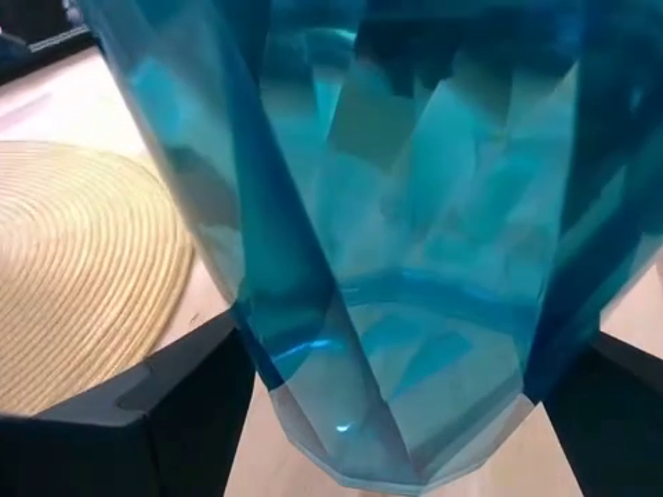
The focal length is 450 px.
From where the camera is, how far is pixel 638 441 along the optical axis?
6.7cm

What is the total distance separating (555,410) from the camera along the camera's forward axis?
0.296 ft

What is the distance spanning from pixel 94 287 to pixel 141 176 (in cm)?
12.6

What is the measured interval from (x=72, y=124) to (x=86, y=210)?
0.545ft

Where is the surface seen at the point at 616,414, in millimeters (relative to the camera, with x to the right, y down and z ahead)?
(48, 28, 72)

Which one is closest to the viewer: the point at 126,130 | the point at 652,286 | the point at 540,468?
the point at 540,468

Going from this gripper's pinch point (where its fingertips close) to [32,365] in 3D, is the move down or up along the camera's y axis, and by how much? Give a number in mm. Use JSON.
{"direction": "down", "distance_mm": 39}

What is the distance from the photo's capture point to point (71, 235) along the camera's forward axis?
314mm

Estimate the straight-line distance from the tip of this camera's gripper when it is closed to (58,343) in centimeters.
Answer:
21.3

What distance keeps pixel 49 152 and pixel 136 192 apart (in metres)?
0.118

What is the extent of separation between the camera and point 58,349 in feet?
0.792

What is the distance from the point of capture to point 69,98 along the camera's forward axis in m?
0.501

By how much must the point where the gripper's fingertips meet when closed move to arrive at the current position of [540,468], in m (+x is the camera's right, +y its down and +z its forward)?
(0.075, 0.078, 0.082)

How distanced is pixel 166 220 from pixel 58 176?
0.120 metres

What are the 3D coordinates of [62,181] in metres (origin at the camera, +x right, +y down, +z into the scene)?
(-0.212, -0.053, 0.368)

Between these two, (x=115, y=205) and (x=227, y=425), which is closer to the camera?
(x=227, y=425)

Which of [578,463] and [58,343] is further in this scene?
[58,343]

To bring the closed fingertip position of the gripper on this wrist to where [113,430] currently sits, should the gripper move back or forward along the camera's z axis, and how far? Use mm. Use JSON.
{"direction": "back", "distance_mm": 55}

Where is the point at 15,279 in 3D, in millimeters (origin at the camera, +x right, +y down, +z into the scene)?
(-191, 19, 283)

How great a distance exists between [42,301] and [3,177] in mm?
171

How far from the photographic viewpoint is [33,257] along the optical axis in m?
0.298

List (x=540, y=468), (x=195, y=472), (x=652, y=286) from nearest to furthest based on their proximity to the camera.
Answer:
(x=195, y=472) → (x=540, y=468) → (x=652, y=286)

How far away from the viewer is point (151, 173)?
374 millimetres

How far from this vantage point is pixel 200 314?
260mm

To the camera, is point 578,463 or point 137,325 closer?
point 578,463

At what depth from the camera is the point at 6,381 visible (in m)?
0.228

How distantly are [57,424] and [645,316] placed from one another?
30.1 cm
